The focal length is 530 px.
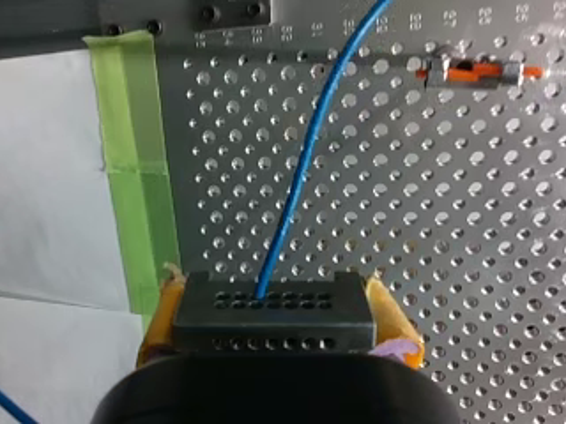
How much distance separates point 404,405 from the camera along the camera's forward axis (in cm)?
7.9

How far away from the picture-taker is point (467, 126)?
1.120 feet

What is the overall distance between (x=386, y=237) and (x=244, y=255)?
105 millimetres

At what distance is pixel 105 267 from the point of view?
42.8 cm

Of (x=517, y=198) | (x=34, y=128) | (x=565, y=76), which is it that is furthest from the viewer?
(x=34, y=128)

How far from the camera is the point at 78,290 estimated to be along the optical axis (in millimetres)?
441

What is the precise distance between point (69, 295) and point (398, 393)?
418 millimetres

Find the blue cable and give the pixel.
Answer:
(303, 166)

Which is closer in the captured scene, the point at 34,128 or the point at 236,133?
the point at 236,133

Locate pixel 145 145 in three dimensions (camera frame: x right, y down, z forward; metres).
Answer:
(-0.101, -0.049, 0.391)

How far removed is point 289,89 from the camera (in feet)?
1.175

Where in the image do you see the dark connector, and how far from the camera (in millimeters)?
(273, 306), 113 millimeters

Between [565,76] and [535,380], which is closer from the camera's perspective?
[565,76]

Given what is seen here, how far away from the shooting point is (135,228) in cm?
41.2

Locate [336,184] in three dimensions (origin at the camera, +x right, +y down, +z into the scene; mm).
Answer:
(37, -19, 369)

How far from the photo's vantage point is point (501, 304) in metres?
0.371

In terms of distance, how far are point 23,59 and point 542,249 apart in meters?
0.388

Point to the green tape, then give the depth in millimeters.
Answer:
[138,177], 399 millimeters

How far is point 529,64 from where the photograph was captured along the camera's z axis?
1.068 ft

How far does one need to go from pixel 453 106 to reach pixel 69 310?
34.3 centimetres
